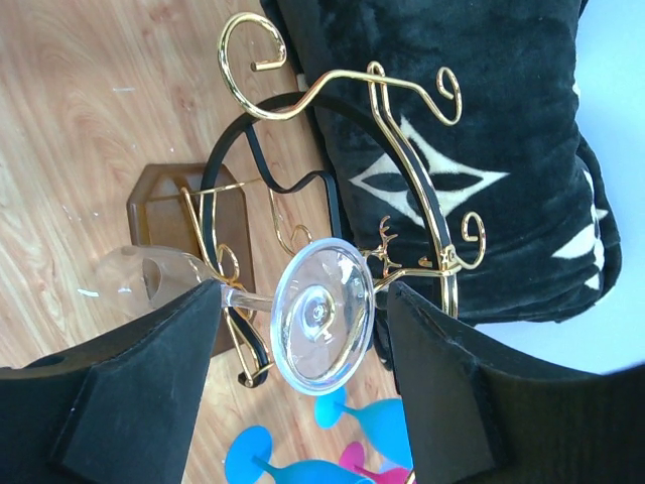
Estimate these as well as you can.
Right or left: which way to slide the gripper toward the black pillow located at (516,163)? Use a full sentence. To bring the tool in line with the black pillow, nudge it right.
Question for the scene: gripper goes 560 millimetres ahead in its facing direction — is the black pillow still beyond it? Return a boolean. False
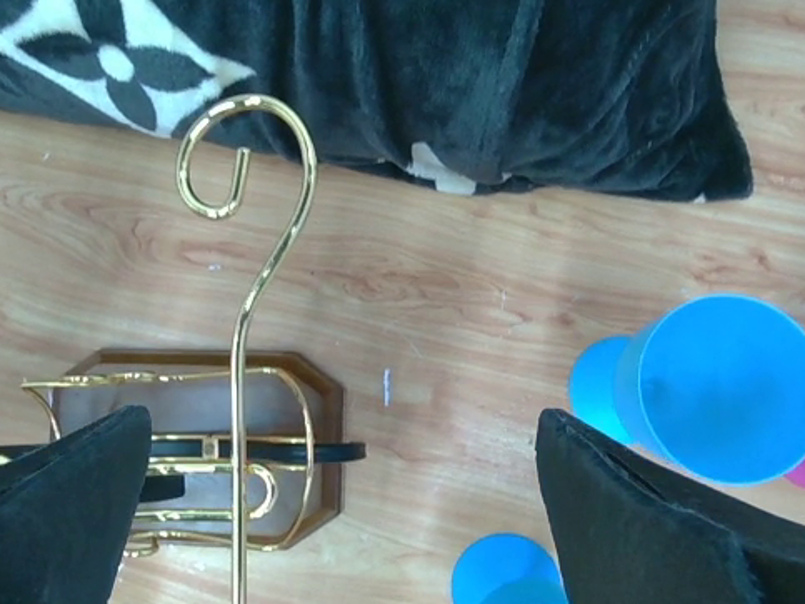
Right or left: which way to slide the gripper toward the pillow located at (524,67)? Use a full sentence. To bring the tool in line with the pillow located at (524,67), nudge it right.
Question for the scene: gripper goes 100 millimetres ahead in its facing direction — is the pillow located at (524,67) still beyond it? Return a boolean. True
